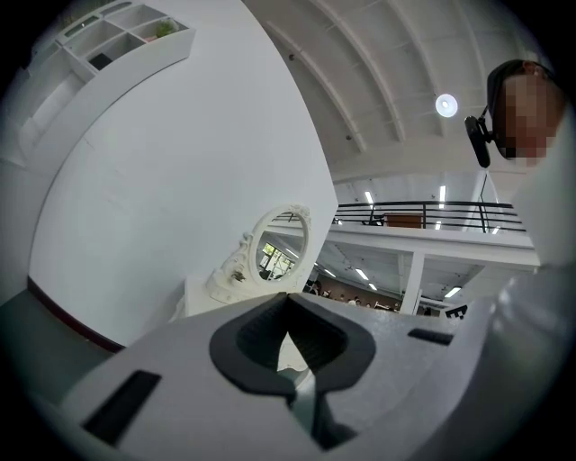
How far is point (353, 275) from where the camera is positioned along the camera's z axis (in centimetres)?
578.5

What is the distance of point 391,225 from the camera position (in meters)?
3.162

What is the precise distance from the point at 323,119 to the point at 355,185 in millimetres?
3048

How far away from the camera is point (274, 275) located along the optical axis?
1.034 meters

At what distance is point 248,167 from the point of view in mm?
849

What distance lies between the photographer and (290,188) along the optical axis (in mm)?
1087

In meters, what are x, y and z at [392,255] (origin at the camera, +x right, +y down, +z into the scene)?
(2.999, 0.786, 3.259)

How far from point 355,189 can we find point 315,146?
5312 mm

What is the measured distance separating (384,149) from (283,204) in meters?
5.576

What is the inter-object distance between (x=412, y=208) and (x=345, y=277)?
14.986 ft

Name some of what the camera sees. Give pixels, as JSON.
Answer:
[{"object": "round white ceiling lamp", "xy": [445, 106]}]

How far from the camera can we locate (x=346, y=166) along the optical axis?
16.719 feet

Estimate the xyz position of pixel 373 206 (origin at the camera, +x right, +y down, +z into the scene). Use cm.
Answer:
(249.8, -61.4, 351.5)

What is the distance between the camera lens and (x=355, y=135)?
4.213 m

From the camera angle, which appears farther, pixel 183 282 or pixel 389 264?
pixel 389 264

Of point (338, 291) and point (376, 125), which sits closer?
point (376, 125)

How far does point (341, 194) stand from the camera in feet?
20.164
